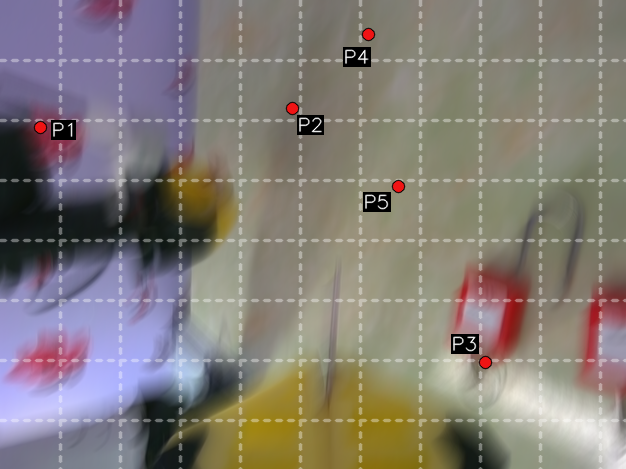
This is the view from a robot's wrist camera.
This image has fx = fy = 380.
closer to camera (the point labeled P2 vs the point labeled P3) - the point labeled P3
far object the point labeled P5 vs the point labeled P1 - the point labeled P1
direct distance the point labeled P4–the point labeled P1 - 0.588 meters
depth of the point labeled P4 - 0.356 meters
